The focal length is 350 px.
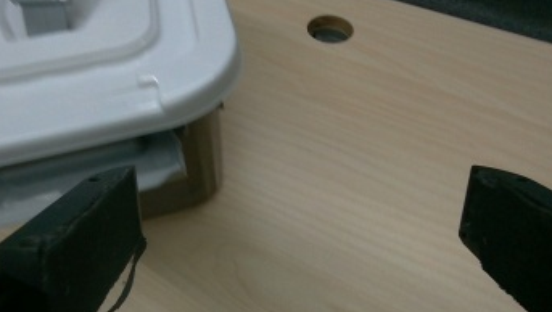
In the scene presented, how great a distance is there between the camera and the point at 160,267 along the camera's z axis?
230 millimetres

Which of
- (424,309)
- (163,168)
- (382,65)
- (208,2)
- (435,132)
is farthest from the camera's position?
(382,65)

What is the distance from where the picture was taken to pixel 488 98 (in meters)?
0.320

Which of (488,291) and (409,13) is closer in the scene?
(488,291)

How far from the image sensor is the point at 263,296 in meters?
0.222

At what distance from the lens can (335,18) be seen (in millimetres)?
388

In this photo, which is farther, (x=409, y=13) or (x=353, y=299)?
(x=409, y=13)

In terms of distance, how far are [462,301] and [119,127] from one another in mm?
224

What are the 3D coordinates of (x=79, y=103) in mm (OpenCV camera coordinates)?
(-83, -22, 146)

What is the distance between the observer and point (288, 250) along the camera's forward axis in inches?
9.40

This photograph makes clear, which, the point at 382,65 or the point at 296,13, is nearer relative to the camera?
the point at 382,65

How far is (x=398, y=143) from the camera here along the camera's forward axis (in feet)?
0.952

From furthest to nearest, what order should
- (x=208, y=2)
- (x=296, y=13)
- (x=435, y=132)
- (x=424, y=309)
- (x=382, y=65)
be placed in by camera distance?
(x=296, y=13) > (x=382, y=65) > (x=435, y=132) > (x=424, y=309) > (x=208, y=2)

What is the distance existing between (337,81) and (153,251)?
21.6cm

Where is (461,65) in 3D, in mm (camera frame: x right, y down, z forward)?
(182, -90, 346)

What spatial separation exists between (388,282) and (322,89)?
0.573ft

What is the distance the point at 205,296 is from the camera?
0.221 meters

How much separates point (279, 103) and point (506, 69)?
227mm

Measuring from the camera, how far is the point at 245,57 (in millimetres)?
347

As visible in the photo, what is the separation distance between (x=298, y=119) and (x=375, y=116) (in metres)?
0.068

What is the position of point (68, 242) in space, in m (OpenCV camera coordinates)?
(-0.036, 0.015, 0.060)

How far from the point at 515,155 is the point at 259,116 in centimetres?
21.2

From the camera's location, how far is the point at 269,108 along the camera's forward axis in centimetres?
31.0
